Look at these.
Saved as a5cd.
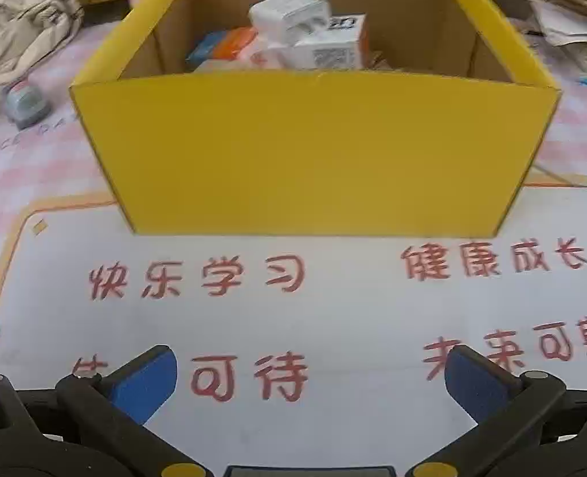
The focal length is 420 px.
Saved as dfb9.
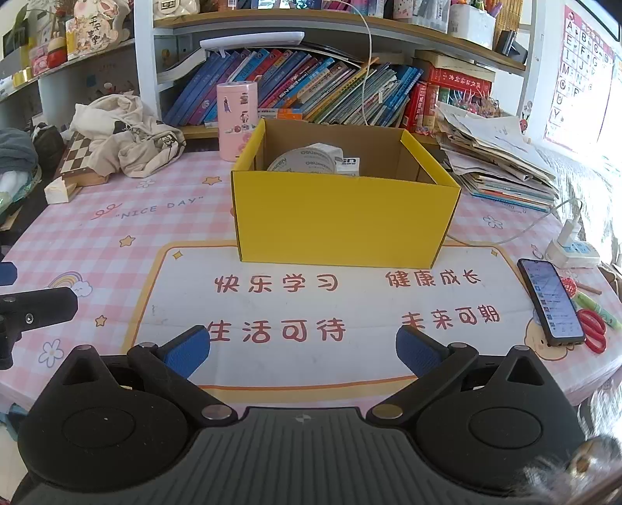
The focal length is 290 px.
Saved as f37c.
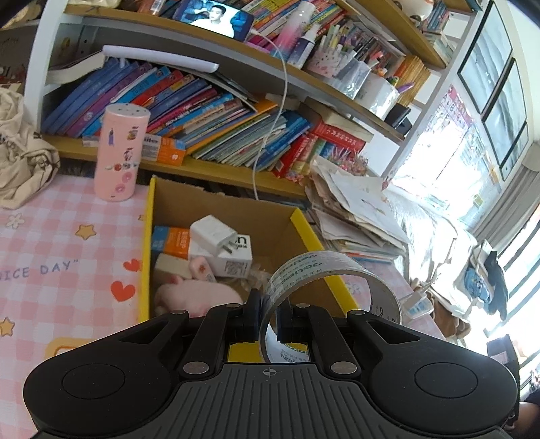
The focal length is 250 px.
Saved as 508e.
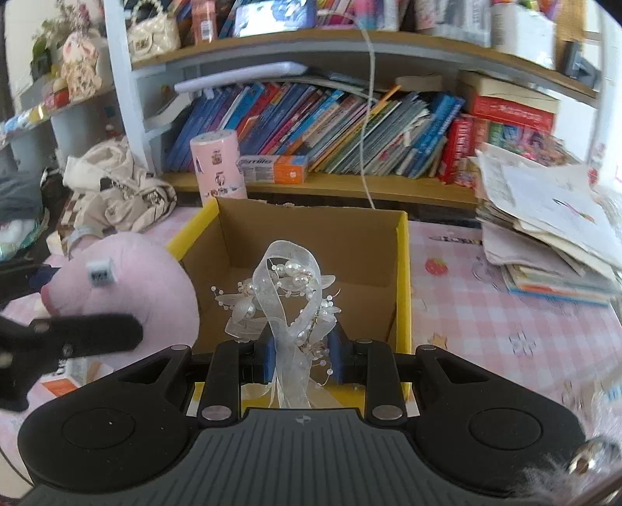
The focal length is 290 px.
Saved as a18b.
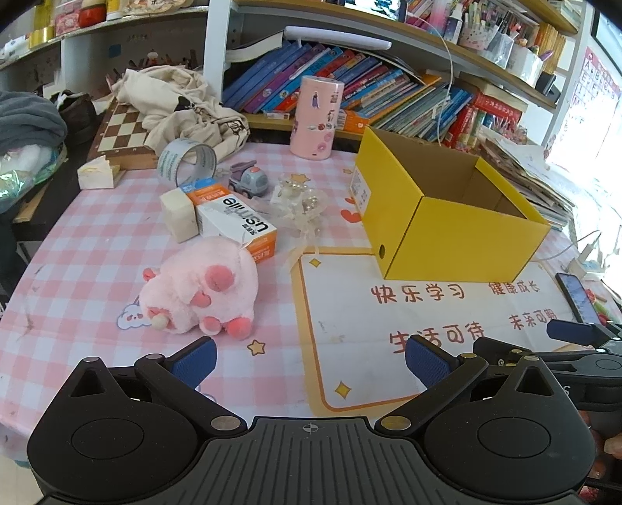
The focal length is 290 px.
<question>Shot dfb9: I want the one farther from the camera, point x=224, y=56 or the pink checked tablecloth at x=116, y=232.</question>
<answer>Point x=224, y=56</answer>
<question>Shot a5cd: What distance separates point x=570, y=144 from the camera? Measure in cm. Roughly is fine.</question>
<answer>32 cm</answer>
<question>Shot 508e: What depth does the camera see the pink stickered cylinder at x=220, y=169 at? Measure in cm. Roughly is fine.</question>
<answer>45 cm</answer>
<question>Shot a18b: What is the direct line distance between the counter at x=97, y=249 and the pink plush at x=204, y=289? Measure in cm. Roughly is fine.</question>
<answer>21 cm</answer>
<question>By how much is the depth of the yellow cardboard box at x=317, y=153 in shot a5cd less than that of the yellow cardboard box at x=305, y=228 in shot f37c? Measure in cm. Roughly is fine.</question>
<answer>18 cm</answer>
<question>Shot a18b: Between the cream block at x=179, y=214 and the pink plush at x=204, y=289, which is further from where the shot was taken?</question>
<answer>The cream block</answer>
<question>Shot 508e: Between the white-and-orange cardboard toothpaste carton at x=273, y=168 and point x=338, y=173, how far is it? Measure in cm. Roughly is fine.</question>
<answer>13 cm</answer>
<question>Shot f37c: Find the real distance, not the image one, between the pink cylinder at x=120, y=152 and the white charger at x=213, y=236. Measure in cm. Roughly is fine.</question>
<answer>22 cm</answer>
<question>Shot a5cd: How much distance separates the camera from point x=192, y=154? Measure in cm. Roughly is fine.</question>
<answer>22 cm</answer>
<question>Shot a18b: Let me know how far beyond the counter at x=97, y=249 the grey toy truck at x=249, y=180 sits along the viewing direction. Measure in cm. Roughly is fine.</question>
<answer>10 cm</answer>
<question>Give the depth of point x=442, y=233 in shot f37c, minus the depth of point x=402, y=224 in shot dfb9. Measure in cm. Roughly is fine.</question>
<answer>115 cm</answer>
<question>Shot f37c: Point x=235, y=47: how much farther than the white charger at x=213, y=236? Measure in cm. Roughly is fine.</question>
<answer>5 cm</answer>
